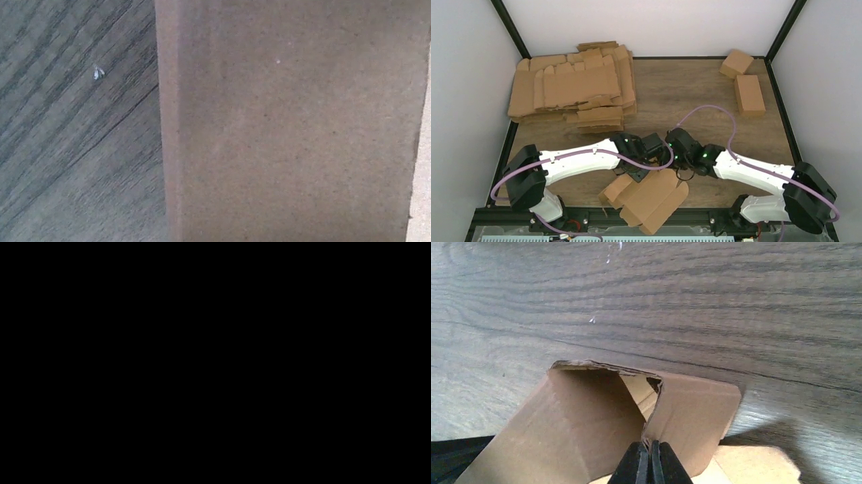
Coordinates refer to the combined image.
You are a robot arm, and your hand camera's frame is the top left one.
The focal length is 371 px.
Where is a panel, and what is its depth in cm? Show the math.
Position in the image: (288, 154)
Opposite edges: (162, 143), (417, 143)
Size in pixels = 417 - 162 = 255 px
Physical size: about 4.4 cm
Distance = focal length * physical size / size in pixels = 371 * 4.4 / 255 = 6.4 cm
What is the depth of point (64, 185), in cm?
17.9
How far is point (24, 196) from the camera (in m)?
0.183
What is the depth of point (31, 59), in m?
0.165
